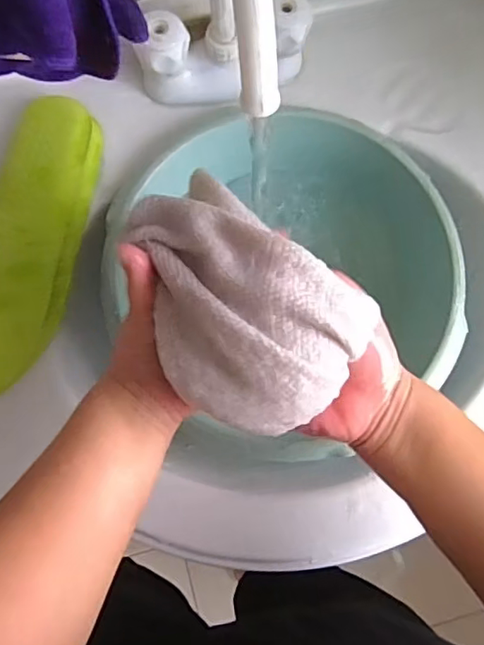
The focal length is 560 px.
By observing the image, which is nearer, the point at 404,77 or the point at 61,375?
the point at 61,375

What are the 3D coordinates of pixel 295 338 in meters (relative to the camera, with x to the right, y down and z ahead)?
(0.028, 0.008, 0.294)

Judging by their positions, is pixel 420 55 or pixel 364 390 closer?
pixel 364 390

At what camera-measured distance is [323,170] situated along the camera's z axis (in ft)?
1.752

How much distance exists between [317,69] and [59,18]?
0.335m

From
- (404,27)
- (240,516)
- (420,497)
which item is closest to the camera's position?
(420,497)

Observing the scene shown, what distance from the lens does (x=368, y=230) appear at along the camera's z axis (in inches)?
20.99

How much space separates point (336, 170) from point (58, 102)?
25.6 cm

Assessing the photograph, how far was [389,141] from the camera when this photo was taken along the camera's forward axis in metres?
0.480

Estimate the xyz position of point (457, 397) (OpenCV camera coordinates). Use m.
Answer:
(0.174, 0.060, 0.455)

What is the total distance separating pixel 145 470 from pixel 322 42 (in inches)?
15.91

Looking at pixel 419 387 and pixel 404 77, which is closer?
pixel 419 387

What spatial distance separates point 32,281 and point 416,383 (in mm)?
307

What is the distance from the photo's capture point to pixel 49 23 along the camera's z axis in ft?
0.737

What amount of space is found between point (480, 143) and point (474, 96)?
4.6 cm

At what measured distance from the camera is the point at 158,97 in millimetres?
483

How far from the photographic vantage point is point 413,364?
0.525 m

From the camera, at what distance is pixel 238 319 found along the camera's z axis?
0.969ft

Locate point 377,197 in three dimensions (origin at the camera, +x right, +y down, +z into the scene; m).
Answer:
(0.128, -0.118, 0.523)

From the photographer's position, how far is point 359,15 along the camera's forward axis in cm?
49.8

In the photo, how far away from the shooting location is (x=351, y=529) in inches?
17.32

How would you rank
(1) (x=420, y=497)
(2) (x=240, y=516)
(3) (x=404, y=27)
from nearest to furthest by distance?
1. (1) (x=420, y=497)
2. (2) (x=240, y=516)
3. (3) (x=404, y=27)

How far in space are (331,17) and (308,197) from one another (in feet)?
0.528
